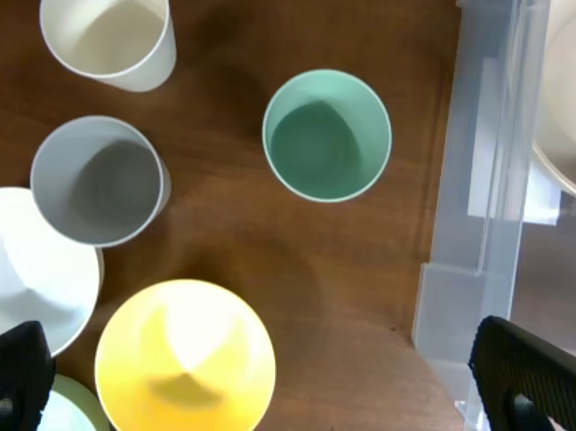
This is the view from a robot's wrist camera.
Query: How far in the gripper's pointing direction does the yellow bowl located at (185, 354) lie beyond the fingertips (centimeters)? Round it. Answer in a sentence.
Result: Measured along the approach axis, the fingertips are short of the yellow bowl located at (185, 354) by 18 cm.
Query: Tell me the sideways distance I'd have to cover to line up with the white bowl located at (10, 275). Use centimeters. Round it. Answer in a sentence.
Result: Seen from the wrist camera, the white bowl located at (10, 275) is offset from the fingertips by 19 cm left.
Query: sideways offset the green cup located at (327, 132) vs gripper
Use centimeters. Round it. Answer in a sentence.
Result: Measured left/right from the fingertips, the green cup located at (327, 132) sits 5 cm right.
Query: how far do I still have to push forward to be even with the green cup located at (327, 132)
Use centimeters. Round it. Answer in a sentence.
Result: The axial distance from the jaws to the green cup located at (327, 132) is 25 cm.
Query: Is the white bowl located at (10, 275) still farther away than 40 cm along the line the tool tip is pointing? Reply YES or NO.
Result: NO
Query: Fingertips to the white cup located at (104, 10), what's the distance (centimeters)? Round it. Answer in a sentence.
Result: The white cup located at (104, 10) sits 29 cm from the gripper's fingertips.
Query: left/right distance from the fingertips to the yellow bowl located at (185, 354)
Use centimeters. Round it. Answer in a sentence.
Result: The left/right displacement of the yellow bowl located at (185, 354) relative to the tool tip is 6 cm left.
